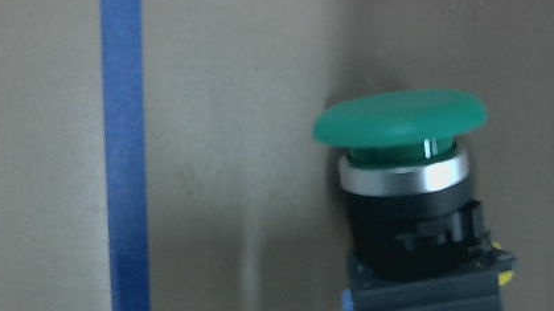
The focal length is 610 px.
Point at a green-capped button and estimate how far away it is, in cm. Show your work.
Pixel: (405, 127)
Opposite edges: (315, 133), (484, 122)
Span in the image = √((484 - 315)² + (133 - 122)²) = 169 px
True span ≈ 3.6 cm
Depth = focal length · true span / span in the image = 610 · 3.6 / 169 = 13.0 cm
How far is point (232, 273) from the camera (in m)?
0.162
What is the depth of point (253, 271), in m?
0.162
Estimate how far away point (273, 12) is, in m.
0.153
